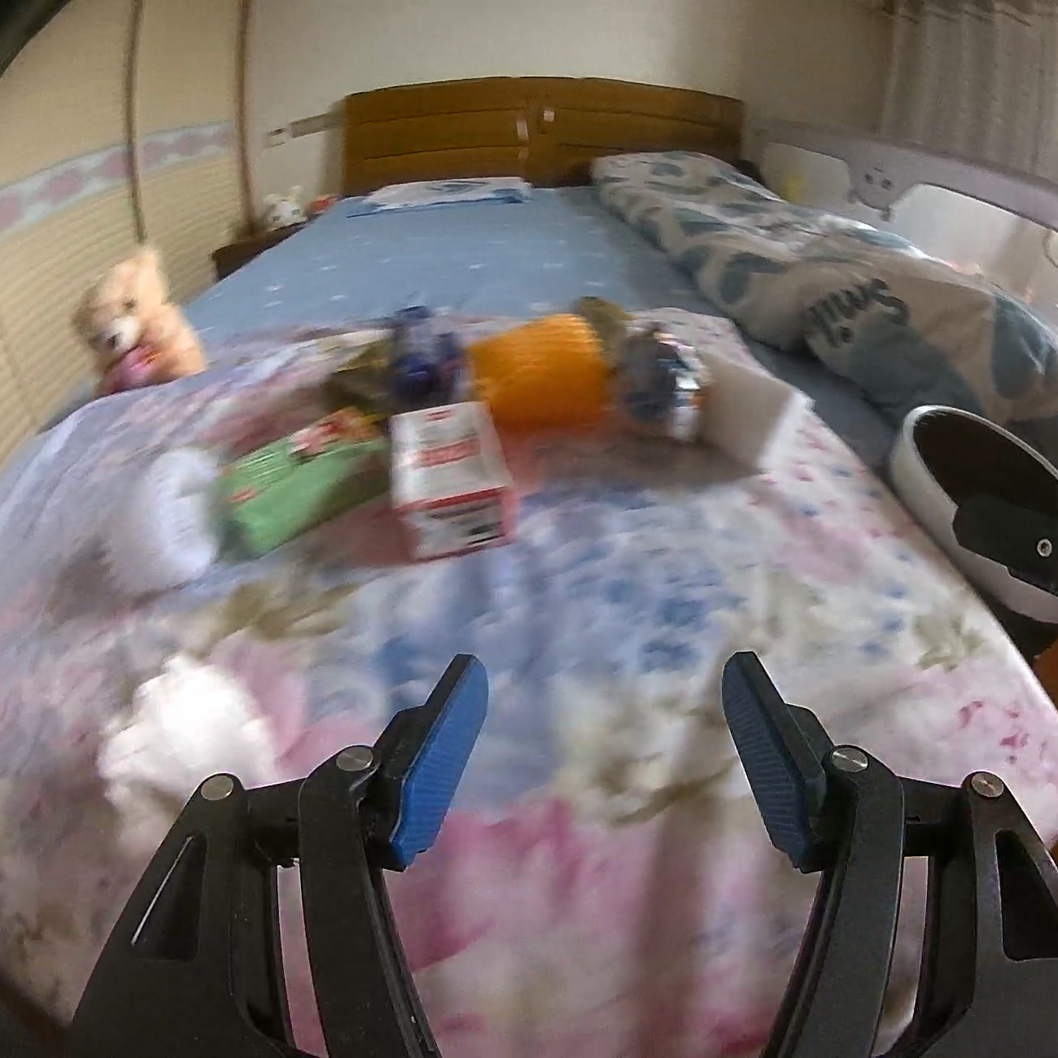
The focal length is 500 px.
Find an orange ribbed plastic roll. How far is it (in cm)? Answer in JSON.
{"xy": [539, 371], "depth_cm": 26.8}
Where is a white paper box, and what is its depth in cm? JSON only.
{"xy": [755, 408], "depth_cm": 25.8}
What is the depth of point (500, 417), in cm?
27.8
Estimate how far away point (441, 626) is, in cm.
19.3
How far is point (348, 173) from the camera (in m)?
1.585
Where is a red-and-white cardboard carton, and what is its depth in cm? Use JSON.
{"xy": [450, 481], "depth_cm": 21.2}
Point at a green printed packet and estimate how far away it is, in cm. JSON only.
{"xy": [299, 489], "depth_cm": 21.6}
